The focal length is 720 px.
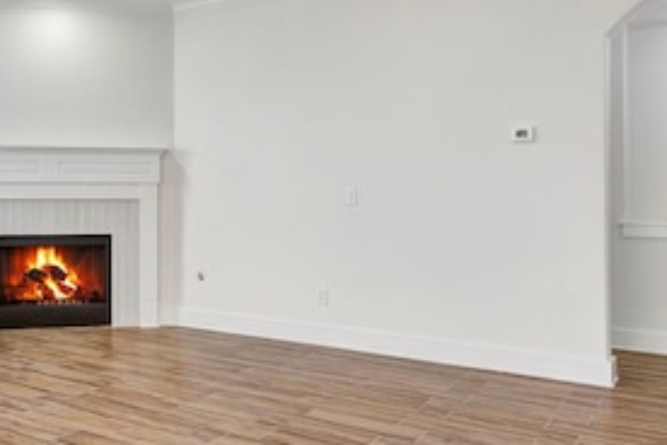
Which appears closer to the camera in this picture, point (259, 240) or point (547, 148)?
point (547, 148)

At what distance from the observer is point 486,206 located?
15.9 ft

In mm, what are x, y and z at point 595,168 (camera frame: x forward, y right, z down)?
(4540, 1531, -334)

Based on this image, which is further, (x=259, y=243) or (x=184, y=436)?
(x=259, y=243)

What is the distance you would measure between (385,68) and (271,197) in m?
1.33

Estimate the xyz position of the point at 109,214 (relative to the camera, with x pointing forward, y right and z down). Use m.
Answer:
(5.98, -1.94, -0.08)

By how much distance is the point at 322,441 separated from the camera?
343cm

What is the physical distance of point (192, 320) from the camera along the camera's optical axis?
6.05 m

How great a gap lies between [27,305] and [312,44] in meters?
3.20

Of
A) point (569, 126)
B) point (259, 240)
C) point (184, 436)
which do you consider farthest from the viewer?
point (259, 240)

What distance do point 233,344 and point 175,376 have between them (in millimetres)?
954

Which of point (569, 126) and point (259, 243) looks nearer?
point (569, 126)

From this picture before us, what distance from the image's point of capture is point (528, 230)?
4.75 meters

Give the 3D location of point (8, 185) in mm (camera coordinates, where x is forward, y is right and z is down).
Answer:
(5640, -2708, -312)

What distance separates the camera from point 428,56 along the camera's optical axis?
5.00 meters

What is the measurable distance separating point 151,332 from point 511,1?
144 inches

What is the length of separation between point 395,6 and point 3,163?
3.33 m

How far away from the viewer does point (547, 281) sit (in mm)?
4710

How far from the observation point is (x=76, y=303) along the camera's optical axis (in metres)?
5.95

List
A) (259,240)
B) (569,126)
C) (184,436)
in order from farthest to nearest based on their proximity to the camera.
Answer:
1. (259,240)
2. (569,126)
3. (184,436)

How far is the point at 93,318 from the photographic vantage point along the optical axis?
234 inches

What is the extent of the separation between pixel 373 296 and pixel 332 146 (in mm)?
1137

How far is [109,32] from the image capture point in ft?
19.4
